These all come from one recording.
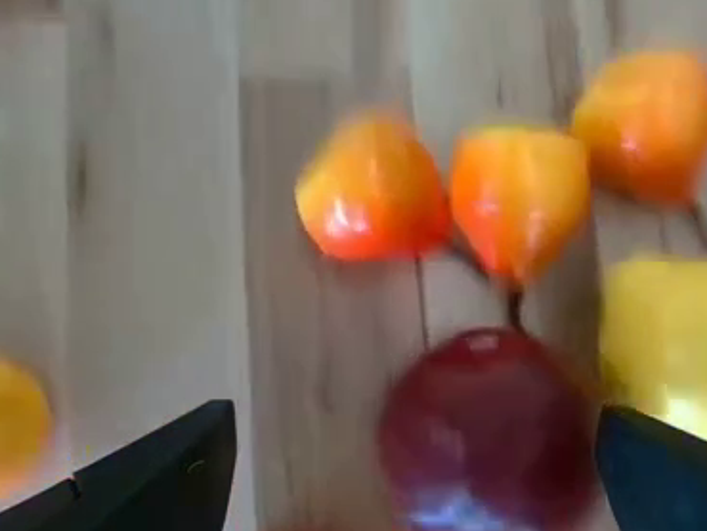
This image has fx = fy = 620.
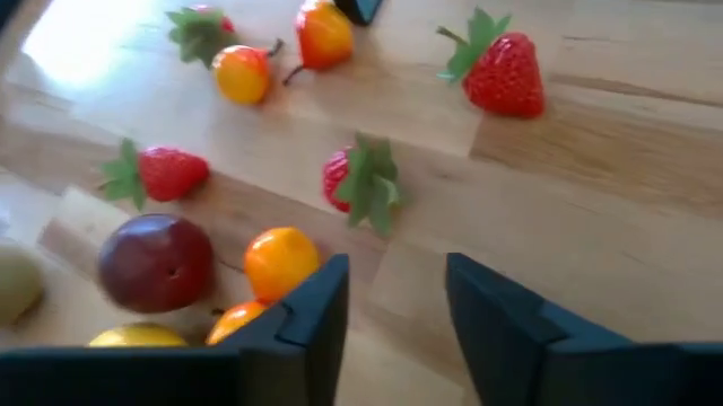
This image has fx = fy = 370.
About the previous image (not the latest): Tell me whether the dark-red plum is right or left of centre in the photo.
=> right
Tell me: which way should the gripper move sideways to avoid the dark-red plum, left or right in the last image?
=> right
